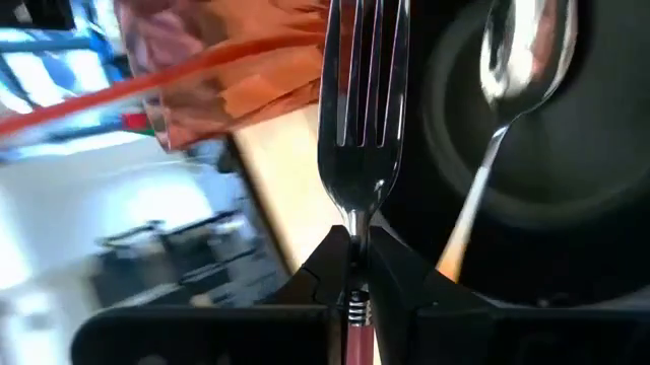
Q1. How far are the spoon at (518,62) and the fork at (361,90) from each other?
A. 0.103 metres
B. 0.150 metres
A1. A

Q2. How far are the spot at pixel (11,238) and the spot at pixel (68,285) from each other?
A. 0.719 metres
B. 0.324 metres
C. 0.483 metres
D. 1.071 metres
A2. C

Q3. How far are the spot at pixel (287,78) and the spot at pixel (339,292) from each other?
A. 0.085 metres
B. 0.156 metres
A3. B

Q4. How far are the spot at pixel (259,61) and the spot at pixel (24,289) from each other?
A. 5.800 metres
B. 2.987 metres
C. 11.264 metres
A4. B

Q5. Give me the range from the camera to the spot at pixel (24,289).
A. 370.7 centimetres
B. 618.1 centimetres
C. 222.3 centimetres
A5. C

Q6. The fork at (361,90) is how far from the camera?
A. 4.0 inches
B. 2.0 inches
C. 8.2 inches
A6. A

